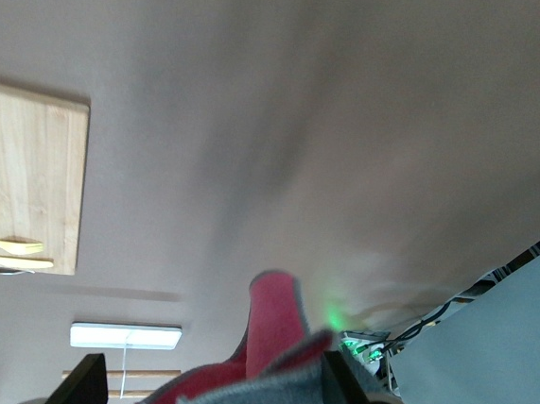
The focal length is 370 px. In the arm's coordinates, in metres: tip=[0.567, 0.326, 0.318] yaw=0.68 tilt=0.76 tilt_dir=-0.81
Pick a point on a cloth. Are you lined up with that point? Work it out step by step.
Cloth: pixel (256, 392)
Going straight down, the gripper lands at: (200, 43)
Offset right in the picture: about 0.018 m
Offset up in the picture: about -0.016 m
Picture right, in the arm's axes = (cos(yaw), sin(yaw)) = (cos(0.68), sin(0.68)) = (0.778, 0.629)
Picture up, in the arm's axes = (-sin(yaw), cos(yaw)) = (-0.629, 0.778)
Move = offset right * picture right + offset up * picture up = 0.018 * (0.778, 0.629) + (-0.016) * (-0.629, 0.778) = (0.024, -0.001) m
Goal = tip + move = (0.567, 0.326) + (0.024, -0.001) = (0.591, 0.325) m
Distance to move = sqrt(0.024^2 + (-0.001)^2) = 0.024 m
Lined up (within 0.02 m)? 0.024 >= 0.02, so no
